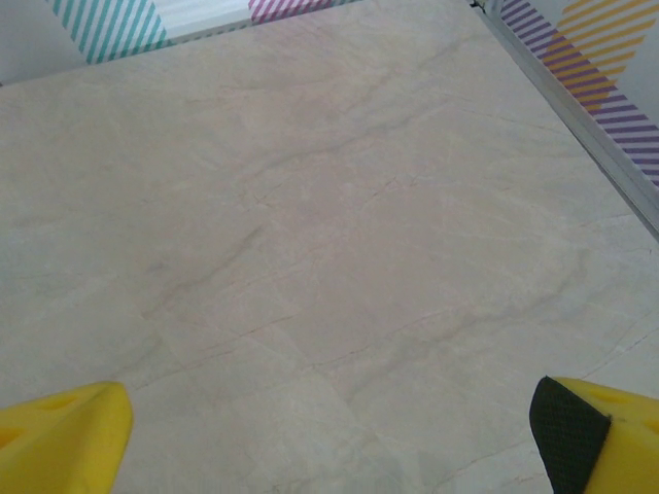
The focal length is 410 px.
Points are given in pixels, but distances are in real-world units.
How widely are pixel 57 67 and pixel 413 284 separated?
41.7cm

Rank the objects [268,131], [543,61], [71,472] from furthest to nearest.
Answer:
[543,61], [268,131], [71,472]

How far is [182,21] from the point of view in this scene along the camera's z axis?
40.5 cm

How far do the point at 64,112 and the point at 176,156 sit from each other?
13.5cm

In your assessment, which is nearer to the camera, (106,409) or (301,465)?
(106,409)

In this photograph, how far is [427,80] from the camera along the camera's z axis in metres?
0.341

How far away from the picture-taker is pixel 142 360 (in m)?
0.241

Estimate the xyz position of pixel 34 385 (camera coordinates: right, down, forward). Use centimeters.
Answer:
(-17.3, 8.2, 23.9)

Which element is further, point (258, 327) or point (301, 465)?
point (258, 327)

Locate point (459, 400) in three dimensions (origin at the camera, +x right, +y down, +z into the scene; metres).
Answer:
(0.072, 0.081, 0.213)

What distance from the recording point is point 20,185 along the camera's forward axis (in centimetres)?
32.4

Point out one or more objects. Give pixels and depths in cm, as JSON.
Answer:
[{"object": "chequered wall", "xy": [103, 26], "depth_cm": 38.9}]

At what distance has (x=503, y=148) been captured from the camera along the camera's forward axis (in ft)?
0.971

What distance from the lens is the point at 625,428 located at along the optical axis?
0.065 meters

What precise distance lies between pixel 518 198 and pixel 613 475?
234 millimetres

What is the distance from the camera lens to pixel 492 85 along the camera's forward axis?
33.0 centimetres

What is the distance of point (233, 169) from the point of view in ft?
1.019

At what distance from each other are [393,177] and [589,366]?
16.6 cm
